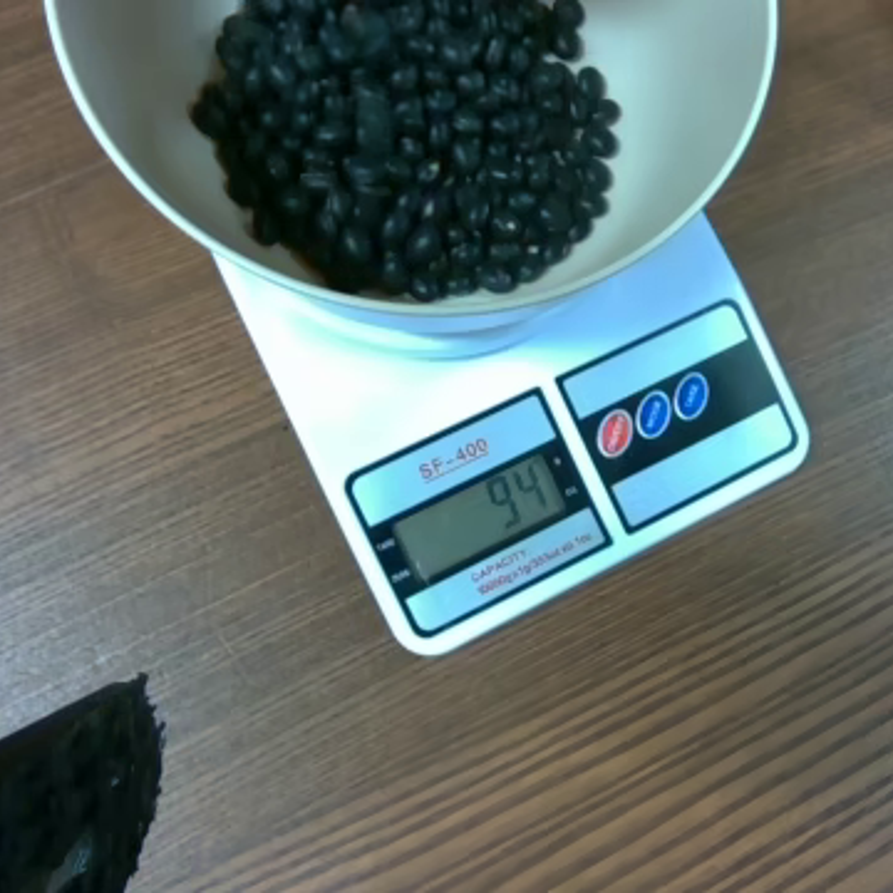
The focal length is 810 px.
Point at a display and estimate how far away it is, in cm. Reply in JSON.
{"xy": [512, 499], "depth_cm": 25.6}
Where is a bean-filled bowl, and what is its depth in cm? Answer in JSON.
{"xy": [318, 125], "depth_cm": 22.9}
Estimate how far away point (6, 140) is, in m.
0.268
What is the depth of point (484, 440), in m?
0.255
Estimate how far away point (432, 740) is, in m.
0.261
